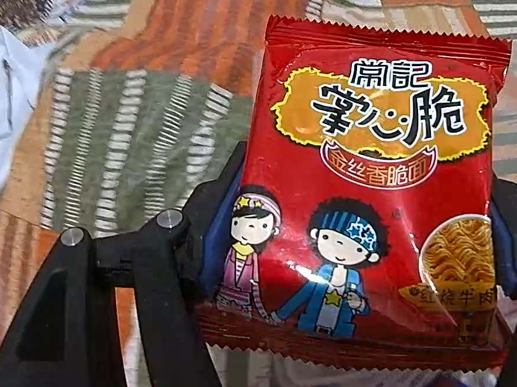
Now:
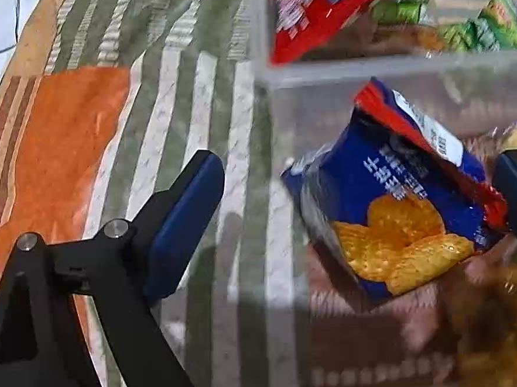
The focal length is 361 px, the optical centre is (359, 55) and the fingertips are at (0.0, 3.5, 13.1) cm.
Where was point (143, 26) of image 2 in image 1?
[139, 203]
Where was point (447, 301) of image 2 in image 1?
out of view
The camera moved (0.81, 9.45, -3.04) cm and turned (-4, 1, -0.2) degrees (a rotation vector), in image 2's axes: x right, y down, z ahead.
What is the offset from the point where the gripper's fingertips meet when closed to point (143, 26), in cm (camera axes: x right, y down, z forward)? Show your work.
Match in image 1: (139, 203)
Lens distortion: too large to triangulate
Estimated depth ≈ 20.3 cm
Right of the camera ≈ -14.0 cm
Down from the camera ≈ -1.9 cm
From the fingertips = (right, down, depth) - fingertips = (-14.0, -1.9, 20.3) - (0.0, 3.5, 13.1) = (-14.0, -5.4, 7.2) cm
Between the fingers? no
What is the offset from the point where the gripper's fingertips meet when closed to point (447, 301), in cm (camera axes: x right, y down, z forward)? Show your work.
Match in image 1: out of view, so can't triangulate
Estimated depth ≈ 12.6 cm
Right of the camera ≈ 3.8 cm
Down from the camera ≈ 10.7 cm
From the fingertips = (right, down, depth) - fingertips = (3.8, 10.7, 12.6) - (0.0, 3.5, 13.1) = (3.8, 7.2, -0.5) cm
Between the fingers? no
